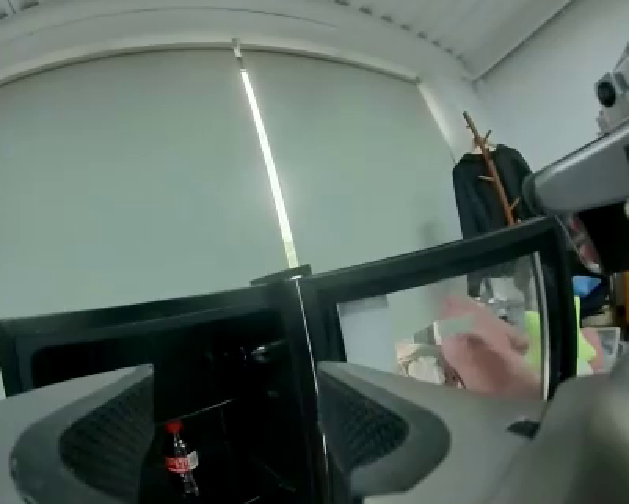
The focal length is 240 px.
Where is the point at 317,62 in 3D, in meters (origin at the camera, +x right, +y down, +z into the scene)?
(0.114, -1.483, 1.606)

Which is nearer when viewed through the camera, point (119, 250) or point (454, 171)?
point (119, 250)

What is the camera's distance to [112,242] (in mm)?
787

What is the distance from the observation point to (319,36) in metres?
1.510

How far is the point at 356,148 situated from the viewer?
154.4 cm

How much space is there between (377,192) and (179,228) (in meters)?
1.202

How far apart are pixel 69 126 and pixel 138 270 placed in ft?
3.107

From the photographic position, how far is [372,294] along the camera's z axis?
0.320 metres

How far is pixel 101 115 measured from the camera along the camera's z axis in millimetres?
822

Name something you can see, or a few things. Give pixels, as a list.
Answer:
- dark soda bottle (181, 457)

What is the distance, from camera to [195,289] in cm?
93.4

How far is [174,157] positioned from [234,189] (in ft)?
1.152

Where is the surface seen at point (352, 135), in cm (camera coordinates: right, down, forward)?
(28.2, -77.5, 155.3)

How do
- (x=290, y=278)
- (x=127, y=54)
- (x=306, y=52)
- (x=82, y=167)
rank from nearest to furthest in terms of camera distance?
(x=290, y=278) < (x=82, y=167) < (x=127, y=54) < (x=306, y=52)

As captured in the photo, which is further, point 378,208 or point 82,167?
point 378,208

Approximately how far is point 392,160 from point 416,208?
14.46 inches

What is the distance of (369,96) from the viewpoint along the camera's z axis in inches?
69.31

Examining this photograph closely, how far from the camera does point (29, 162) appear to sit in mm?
595
